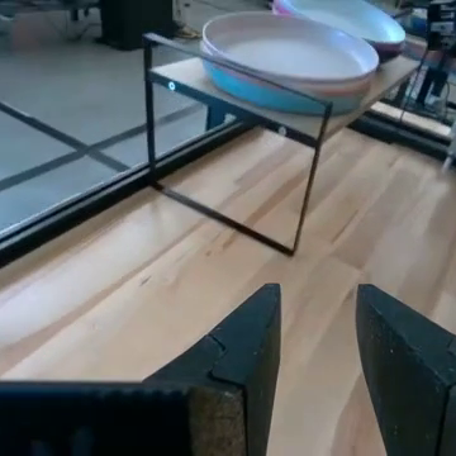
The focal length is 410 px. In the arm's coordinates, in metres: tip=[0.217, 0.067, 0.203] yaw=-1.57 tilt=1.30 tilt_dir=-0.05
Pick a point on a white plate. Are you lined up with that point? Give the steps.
White plate: pixel (285, 46)
Where the gripper would land if lowered straight down: below the image
Error right in the image ≈ -0.010 m
Error up in the image ≈ 0.426 m
Image right, in the arm's axes = (cos(yaw), sin(yaw)) = (cos(-1.57), sin(-1.57)) = (0.001, -1.000)
Image up, in the arm's axes = (-sin(yaw), cos(yaw)) = (1.000, 0.001)
Move = error right * image right + error up * image up = -0.010 * (0.001, -1.000) + 0.426 * (1.000, 0.001) = (0.426, 0.010) m
New position = tip + move = (0.217, 0.067) + (0.426, 0.010) = (0.643, 0.077) m
Length of the move = sqrt(0.426^2 + 0.010^2) = 0.426 m
Lined up (within 0.02 m)? 0.426 >= 0.02, so no
